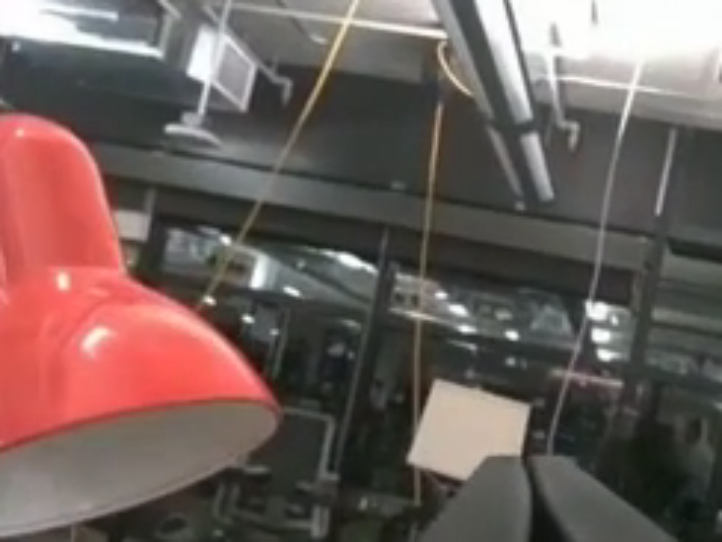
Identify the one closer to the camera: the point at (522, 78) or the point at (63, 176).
point at (63, 176)

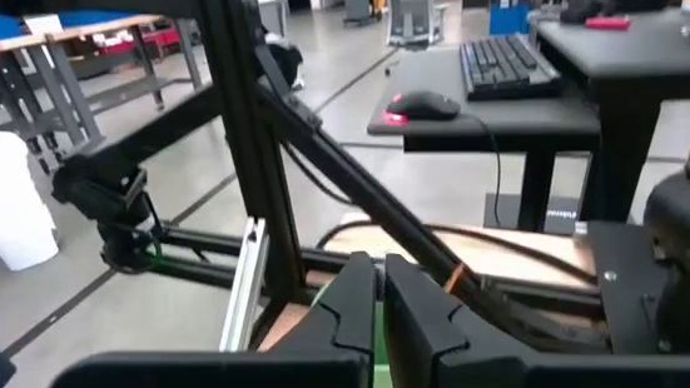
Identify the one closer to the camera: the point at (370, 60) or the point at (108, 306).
point at (108, 306)

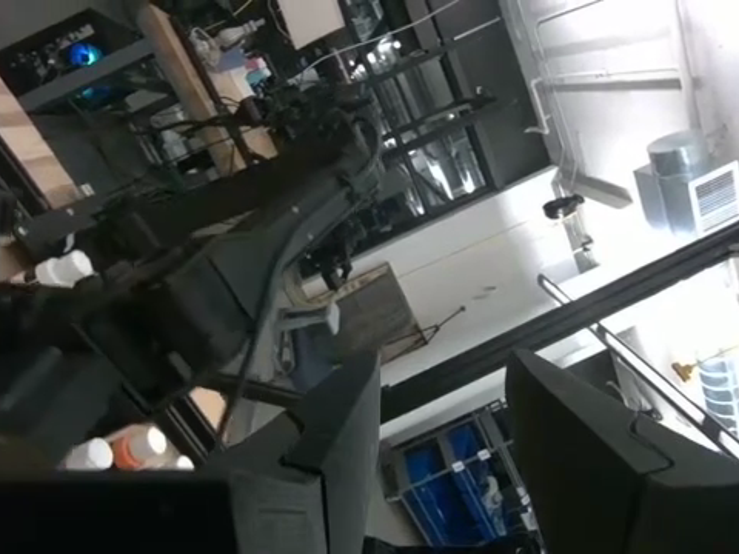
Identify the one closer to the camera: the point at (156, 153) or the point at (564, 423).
point at (564, 423)

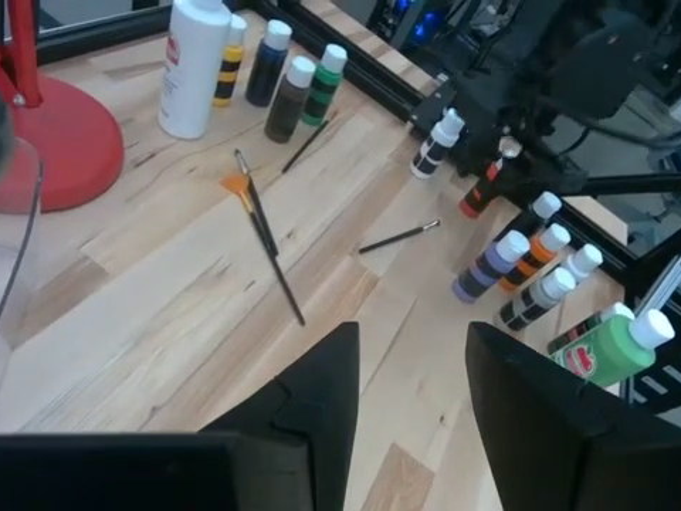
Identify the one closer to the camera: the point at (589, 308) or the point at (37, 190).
point at (37, 190)

